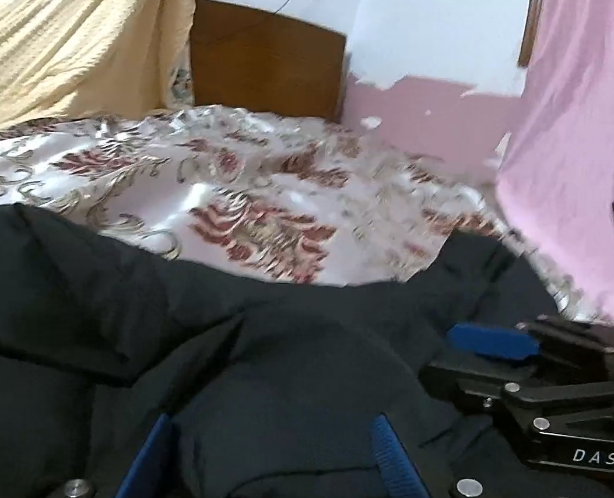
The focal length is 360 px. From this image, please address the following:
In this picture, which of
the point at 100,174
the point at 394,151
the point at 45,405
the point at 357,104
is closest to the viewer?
the point at 45,405

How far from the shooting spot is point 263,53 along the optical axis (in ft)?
4.442

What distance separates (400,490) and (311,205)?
401 millimetres

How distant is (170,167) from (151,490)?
0.370 metres

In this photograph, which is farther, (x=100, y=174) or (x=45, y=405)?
(x=100, y=174)

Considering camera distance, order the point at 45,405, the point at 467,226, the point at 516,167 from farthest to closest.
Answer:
the point at 516,167 > the point at 467,226 > the point at 45,405

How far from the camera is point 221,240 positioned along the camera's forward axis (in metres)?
0.311

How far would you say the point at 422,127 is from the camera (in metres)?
1.278

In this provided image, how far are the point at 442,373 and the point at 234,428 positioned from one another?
9.2 cm

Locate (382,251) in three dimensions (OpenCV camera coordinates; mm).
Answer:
(83, 2, 392)

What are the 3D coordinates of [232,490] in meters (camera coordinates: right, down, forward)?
(-0.021, 0.069, 0.085)

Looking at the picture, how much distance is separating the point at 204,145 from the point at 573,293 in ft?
2.307

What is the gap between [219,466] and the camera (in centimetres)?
9.2

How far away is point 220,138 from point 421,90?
85.1 cm

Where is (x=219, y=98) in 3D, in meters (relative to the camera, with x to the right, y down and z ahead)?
(-0.328, -0.620, 1.326)

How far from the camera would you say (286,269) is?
11.79 inches

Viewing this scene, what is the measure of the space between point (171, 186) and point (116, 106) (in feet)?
2.433

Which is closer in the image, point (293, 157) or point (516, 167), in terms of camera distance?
point (293, 157)

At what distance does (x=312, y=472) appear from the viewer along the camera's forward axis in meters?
0.093

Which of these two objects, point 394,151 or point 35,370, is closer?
point 35,370

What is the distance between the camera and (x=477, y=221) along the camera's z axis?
632 millimetres

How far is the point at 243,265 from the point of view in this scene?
11.26 inches

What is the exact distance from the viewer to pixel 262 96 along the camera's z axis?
1.416m
